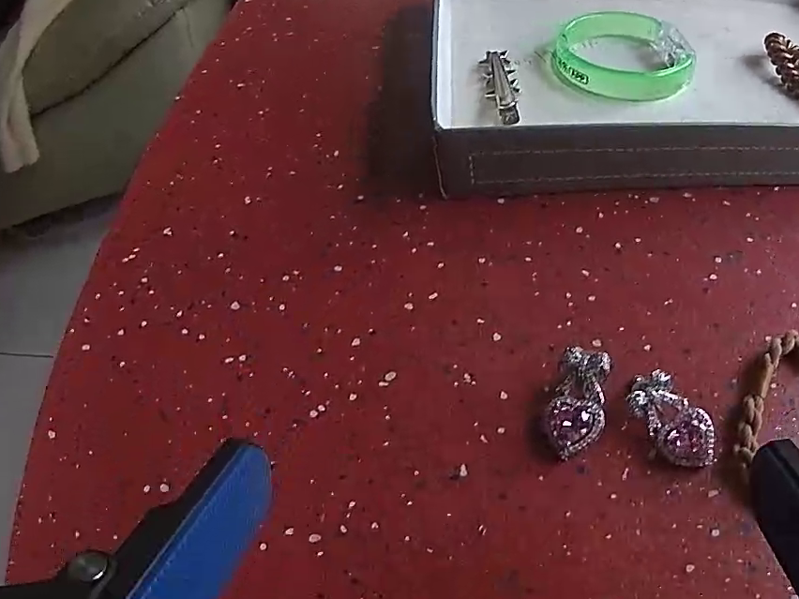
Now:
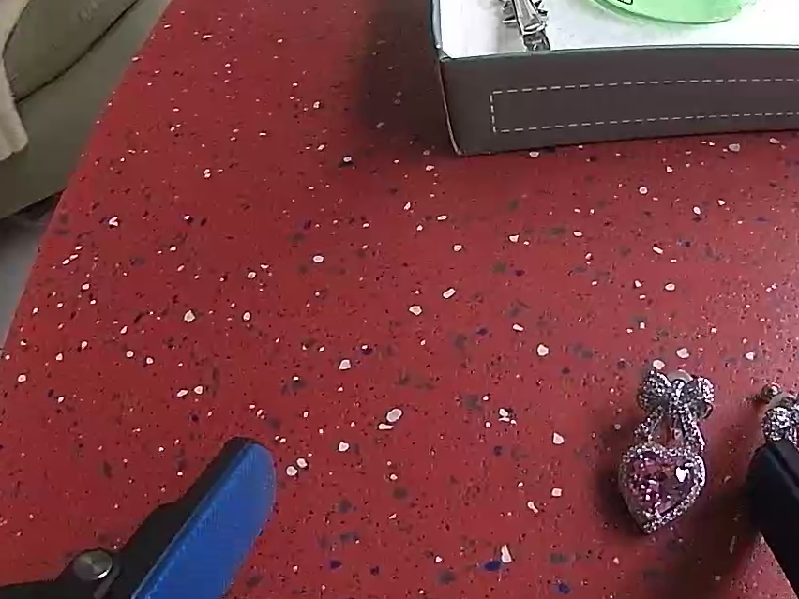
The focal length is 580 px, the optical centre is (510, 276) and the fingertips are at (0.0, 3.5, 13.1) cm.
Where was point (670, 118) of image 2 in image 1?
[605, 177]
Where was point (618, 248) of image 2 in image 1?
[556, 270]
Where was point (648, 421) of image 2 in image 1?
[565, 382]
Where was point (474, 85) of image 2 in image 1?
[458, 149]
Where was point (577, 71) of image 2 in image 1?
[537, 140]
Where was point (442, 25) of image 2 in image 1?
[436, 96]
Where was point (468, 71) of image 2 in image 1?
[453, 138]
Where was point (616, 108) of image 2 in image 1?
[565, 168]
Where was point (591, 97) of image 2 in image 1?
[546, 160]
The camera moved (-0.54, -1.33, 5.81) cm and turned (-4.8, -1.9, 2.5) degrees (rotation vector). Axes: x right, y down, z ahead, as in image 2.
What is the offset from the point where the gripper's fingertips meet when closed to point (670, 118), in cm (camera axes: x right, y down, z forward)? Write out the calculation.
In image 1: (605, 177)
Lens distortion: too large to triangulate
Estimated depth ≈ 16.4 cm
Right of the camera ≈ 4.8 cm
Down from the camera ≈ -4.7 cm
From the fingertips = (right, down, depth) - fingertips = (4.8, -4.7, 16.4) - (0.0, 3.5, 13.1) = (4.8, -8.2, 3.3) cm
Would the fingertips close on that exact spot? no
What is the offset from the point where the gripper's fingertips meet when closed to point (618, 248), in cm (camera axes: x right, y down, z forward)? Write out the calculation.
In image 1: (556, 270)
Lens distortion: small
Corrected for the turn = (556, 270) rotated by (4.8, 1.9, -2.5) degrees = (574, 219)
Disparity in x = 574 - 618 = -44 px
Pixels from centre = 574 - 510 = 64 px
Depth = (focal length · move right - pixels from centre · move ahead) / disparity = (580 · (-0.54) - 64 · 5.81) / (-44) = (-313.2 - 371.84) / (-44) = -685.04 / (-44) = 15.6 cm
Right of the camera = (x - centre x) · depth / focal length = (618 - 510) · 15.6 / 580 = 2.9 cm
Down from the camera = (y - centre y) · depth / focal length = (248 - 276) · 15.6 / 580 = -0.8 cm
From the fingertips = (right, down, depth) - fingertips = (2.9, -0.8, 15.6) - (0.0, 3.5, 13.1) = (2.9, -4.3, 2.5) cm
Would the fingertips close on that exact spot? no
